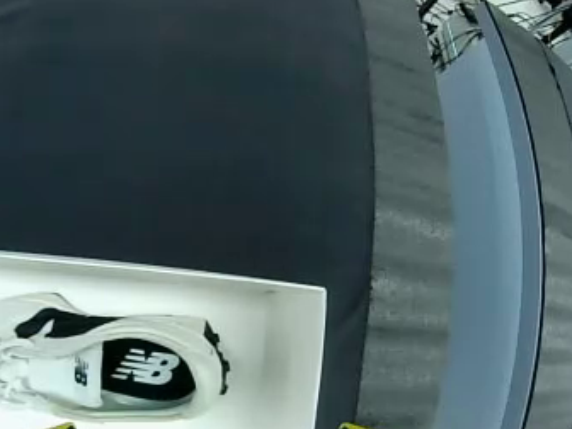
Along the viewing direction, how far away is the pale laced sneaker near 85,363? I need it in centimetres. 22.1 centimetres
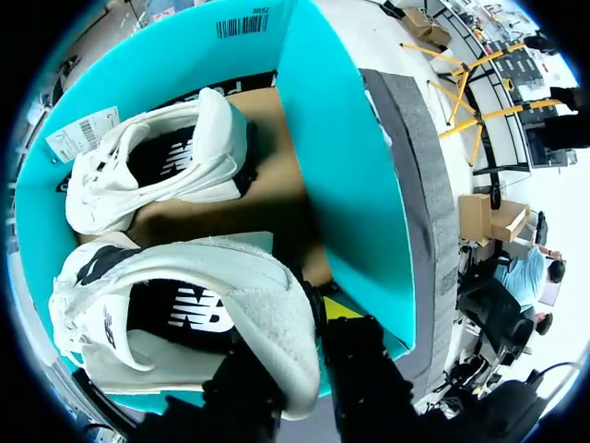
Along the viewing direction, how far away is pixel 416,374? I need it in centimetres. 35.2 centimetres
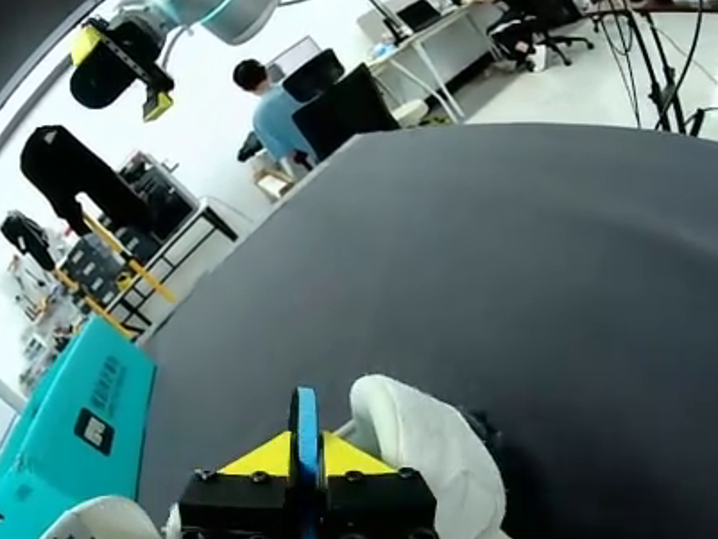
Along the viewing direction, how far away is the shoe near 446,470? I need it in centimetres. 9.7 centimetres
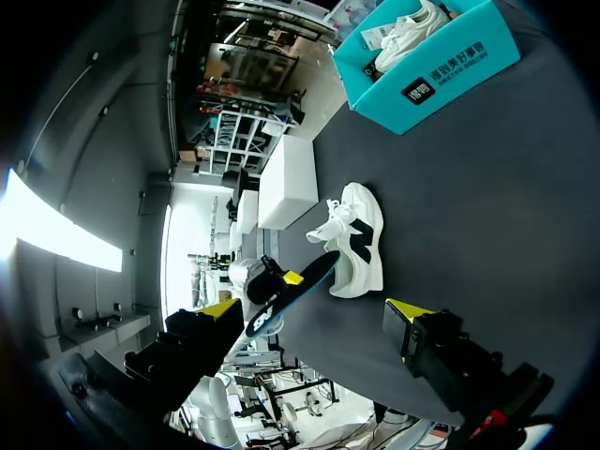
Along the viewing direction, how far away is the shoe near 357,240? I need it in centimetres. 43.3 centimetres
